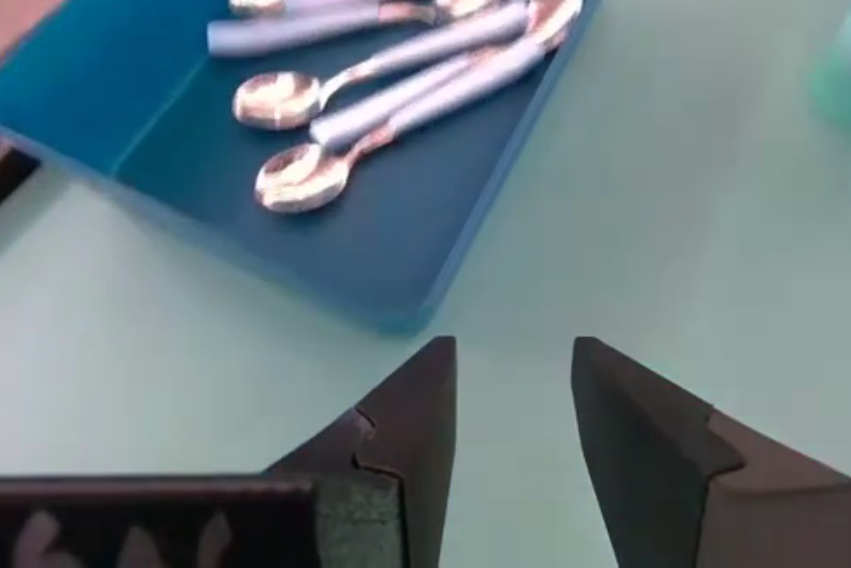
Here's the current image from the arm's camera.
(1) Is the pale-handled utensil at (282, 99) left or right of the gripper, and by how much?
[A] 10 cm to the left [B] 10 cm to the right
Solution: A
(2) What's the planar correction from the current tool axis to the blue tray at (106, 95)?
[A] 17 cm to the right, 4 cm down [B] 17 cm to the left, 4 cm up [C] 17 cm to the right, 4 cm up [D] 17 cm to the left, 4 cm down
Solution: B
(3) What's the depth to the blue tray at (106, 95)?
[A] 37 cm [B] 25 cm
Solution: B
(4) In the wrist camera's image, what's the vertical gap between the pale-handled utensil at (282, 99) and the gripper's pointing direction?
[A] 4 cm up [B] 4 cm down
Solution: A
(5) What is the projected distance from the fingertips to the pale-handled utensil at (282, 99) along the approach direction?
[A] 36 cm [B] 18 cm [C] 70 cm [D] 9 cm
Solution: B
